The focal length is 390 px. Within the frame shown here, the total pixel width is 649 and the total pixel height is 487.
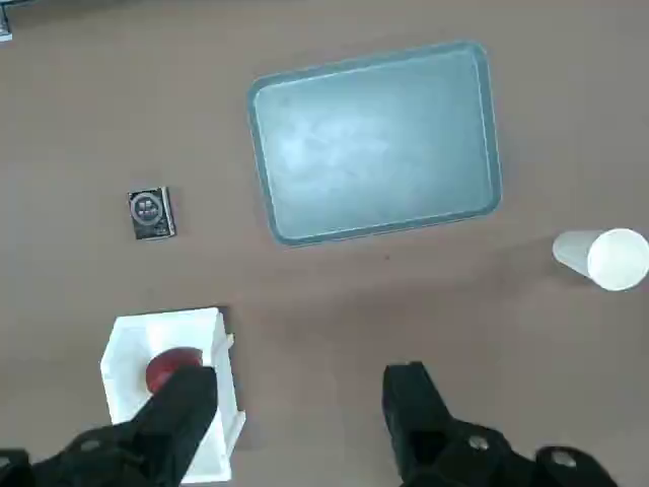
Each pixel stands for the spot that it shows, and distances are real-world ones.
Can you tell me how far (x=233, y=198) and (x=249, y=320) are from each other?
7.62 inches

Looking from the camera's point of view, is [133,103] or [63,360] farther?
[63,360]

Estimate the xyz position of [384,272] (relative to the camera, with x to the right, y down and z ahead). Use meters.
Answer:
(0.088, 0.038, 0.608)

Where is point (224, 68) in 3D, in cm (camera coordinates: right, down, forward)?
(-15.1, -26.4, 57.4)

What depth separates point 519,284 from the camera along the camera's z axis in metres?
0.60

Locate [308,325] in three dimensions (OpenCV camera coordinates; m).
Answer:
(-0.030, 0.123, 0.623)

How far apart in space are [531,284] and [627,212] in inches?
6.86

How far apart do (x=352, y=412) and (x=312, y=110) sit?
0.48 m

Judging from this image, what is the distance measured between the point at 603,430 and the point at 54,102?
100.7 centimetres

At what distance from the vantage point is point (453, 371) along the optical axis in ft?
2.06

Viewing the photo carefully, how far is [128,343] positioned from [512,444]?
62.8 centimetres

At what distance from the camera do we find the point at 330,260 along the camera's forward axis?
0.61m

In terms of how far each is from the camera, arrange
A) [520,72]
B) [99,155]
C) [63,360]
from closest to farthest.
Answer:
1. [520,72]
2. [99,155]
3. [63,360]

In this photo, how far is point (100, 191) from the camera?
0.60m

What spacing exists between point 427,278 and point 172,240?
0.40 metres

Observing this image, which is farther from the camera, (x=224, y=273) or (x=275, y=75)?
(x=224, y=273)

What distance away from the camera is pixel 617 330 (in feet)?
2.00

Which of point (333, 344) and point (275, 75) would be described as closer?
point (275, 75)

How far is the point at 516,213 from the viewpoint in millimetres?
589

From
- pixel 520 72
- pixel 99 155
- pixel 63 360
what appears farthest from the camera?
pixel 63 360

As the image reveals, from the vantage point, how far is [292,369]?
635 millimetres

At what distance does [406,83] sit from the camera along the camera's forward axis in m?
0.57

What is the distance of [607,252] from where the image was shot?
0.49 m
